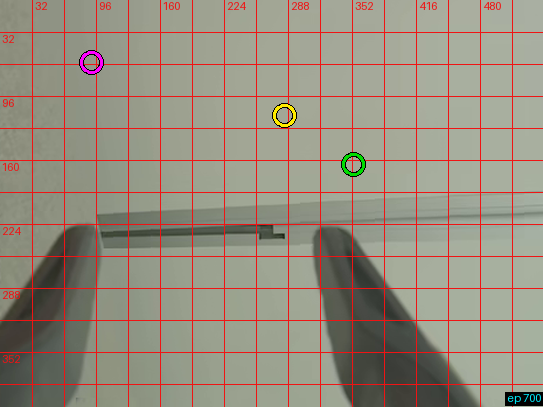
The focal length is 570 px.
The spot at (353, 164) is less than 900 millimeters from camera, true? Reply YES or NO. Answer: YES
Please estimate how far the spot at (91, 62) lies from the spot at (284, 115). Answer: 242 millimeters
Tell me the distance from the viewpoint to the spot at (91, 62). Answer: 672 millimeters
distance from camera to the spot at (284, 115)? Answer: 698 millimeters
